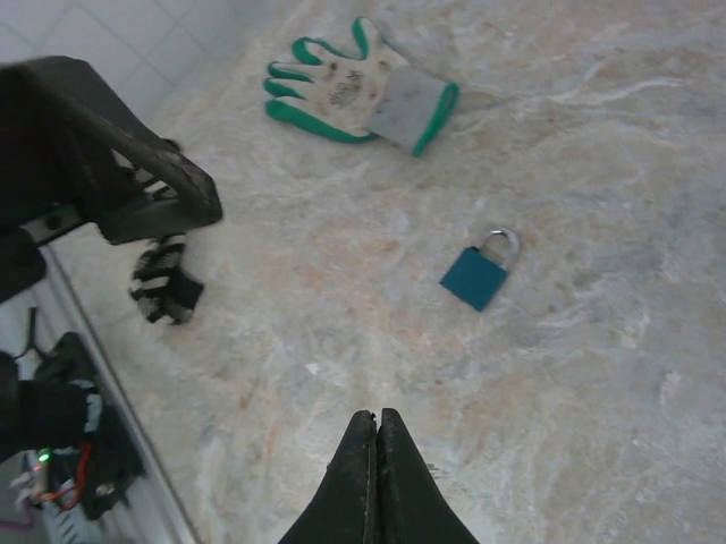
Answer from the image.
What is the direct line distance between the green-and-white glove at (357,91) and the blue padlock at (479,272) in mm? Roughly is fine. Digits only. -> 221
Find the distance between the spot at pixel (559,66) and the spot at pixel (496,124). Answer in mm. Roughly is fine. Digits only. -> 68
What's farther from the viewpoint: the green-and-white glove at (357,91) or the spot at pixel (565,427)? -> green-and-white glove at (357,91)
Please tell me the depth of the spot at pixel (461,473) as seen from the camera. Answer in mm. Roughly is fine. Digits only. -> 294
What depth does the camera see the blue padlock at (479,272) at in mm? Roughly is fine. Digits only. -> 319
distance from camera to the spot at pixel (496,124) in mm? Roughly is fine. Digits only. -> 366
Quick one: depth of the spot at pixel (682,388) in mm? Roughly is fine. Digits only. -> 259
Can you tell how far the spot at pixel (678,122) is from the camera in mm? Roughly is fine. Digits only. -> 308
